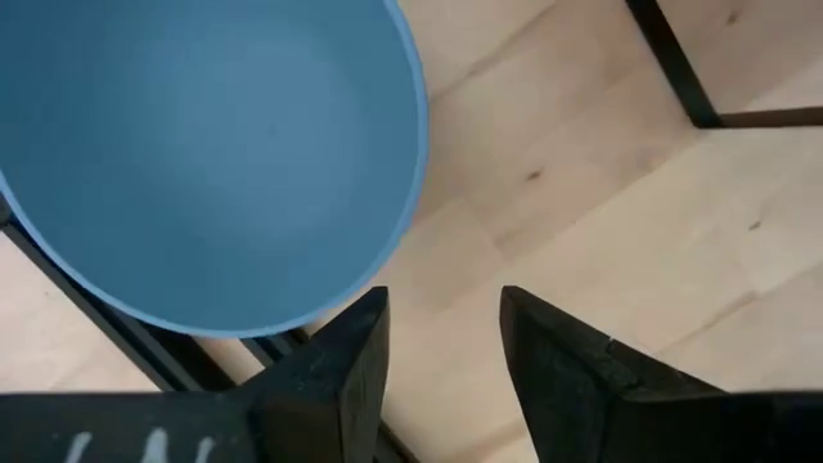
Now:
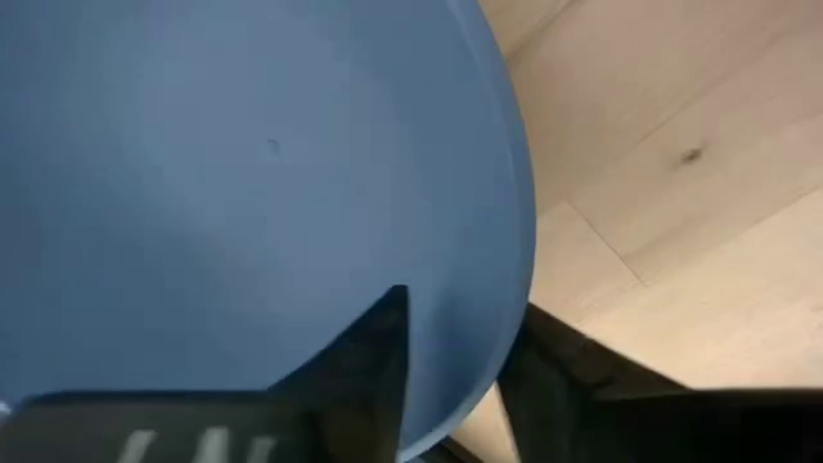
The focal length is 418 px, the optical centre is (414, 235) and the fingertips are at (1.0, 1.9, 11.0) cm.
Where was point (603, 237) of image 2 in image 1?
[484, 225]
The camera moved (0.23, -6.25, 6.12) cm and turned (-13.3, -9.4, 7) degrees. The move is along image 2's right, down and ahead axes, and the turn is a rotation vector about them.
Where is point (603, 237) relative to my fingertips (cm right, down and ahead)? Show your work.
Same point in image 1: (484, 225)
Lens distortion: small
With the camera's turn undone = (484, 225) rotated by (13.3, 9.4, -7) degrees = (553, 109)
Parallax in y = 109 - 237 = -128 px
Pixels from centre = 109 - 235 = -126 px
Depth = (focal length * move down - pixels from centre * move ahead) / parallax = (418 * (-6.25) - (-126) * 6.12) / (-128) = (-2612.5 - (-771.12)) / (-128) = -1841.38 / (-128) = 14.4 cm
Right of the camera = (x - centre x) * depth / focal length = (603 - 414) * 14.4 / 418 = 6.5 cm
Down from the camera = (y - centre y) * depth / focal length = (237 - 235) * 14.4 / 418 = 0.1 cm
Offset = (right, down, depth) - fingertips = (6.5, 0.1, 14.4) - (1.0, 1.9, 11.0) = (5.5, -1.8, 3.4) cm
Would closing now pinch that exact spot? no
